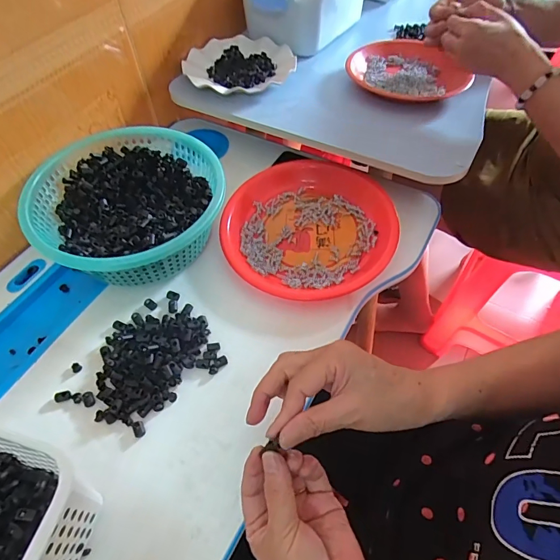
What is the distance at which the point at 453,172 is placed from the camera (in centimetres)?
52.9

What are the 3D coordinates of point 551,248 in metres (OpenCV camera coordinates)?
(0.479, -0.055, 0.713)

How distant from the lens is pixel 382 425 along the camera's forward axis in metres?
0.30

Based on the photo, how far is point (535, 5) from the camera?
0.70 metres

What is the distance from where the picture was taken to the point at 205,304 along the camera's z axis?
0.51 m

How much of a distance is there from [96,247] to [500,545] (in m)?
0.48

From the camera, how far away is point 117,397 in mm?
429

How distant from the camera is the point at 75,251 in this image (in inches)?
19.65

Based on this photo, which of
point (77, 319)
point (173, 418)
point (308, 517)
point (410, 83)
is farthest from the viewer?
point (410, 83)

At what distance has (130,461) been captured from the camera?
1.314 feet

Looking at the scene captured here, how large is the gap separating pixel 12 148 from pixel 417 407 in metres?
0.56

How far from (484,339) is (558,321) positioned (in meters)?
0.48

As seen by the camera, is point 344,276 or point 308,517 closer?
point 308,517

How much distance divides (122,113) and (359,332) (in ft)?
2.02

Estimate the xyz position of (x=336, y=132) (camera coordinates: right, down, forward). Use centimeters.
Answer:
(8.0, -20.7, 57.1)

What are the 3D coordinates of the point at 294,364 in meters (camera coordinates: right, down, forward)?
(0.011, 0.067, 0.321)

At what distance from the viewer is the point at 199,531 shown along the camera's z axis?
0.37 m

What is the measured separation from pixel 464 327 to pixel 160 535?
34.79 inches

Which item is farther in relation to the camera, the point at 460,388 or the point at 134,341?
the point at 134,341

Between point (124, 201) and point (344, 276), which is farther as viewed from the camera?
point (124, 201)

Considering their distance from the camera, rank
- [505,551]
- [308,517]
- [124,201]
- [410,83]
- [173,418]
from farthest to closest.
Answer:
[410,83]
[124,201]
[173,418]
[308,517]
[505,551]

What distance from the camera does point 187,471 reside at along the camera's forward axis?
1.297 feet

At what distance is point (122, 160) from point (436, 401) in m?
0.52
